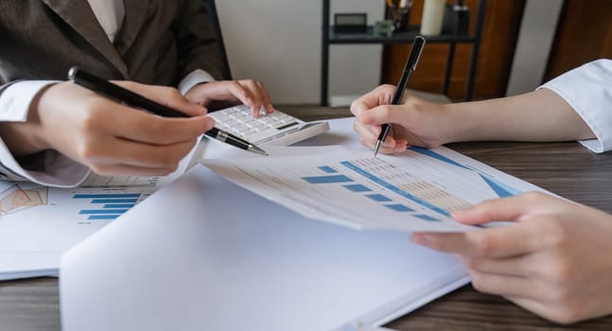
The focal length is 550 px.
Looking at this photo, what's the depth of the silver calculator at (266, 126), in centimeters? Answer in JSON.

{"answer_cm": 47.9}

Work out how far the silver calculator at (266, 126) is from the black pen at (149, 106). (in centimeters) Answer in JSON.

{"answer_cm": 14.5}

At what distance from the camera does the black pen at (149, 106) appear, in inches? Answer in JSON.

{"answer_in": 13.7}

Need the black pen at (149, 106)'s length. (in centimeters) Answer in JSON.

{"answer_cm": 13.1}

